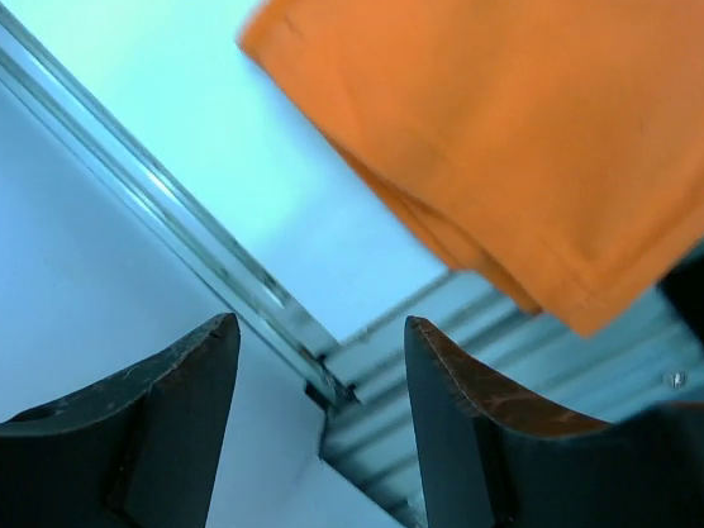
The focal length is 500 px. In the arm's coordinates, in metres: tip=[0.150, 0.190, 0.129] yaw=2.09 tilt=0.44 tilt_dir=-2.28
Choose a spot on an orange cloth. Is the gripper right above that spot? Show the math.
Orange cloth: pixel (547, 119)
Spot straight below the gripper: (366, 198)
Gap right in the picture ≈ 0.082 m
Gap up in the picture ≈ 0.042 m
Picture right, in the arm's axes = (cos(yaw), sin(yaw)) = (cos(2.09), sin(2.09)) = (-0.496, 0.868)
Picture up, in the arm's axes = (-sin(yaw), cos(yaw)) = (-0.868, -0.496)
Move = gap right × picture right + gap up × picture up = 0.082 × (-0.496, 0.868) + 0.042 × (-0.868, -0.496) = (-0.077, 0.050) m
Target = tip + move = (0.150, 0.190) + (-0.077, 0.050) = (0.073, 0.240) m
Length of the move = √((-0.077)² + 0.050²) = 0.092 m
Lined up (within 0.02 m)? 0.092 ≥ 0.02, so no
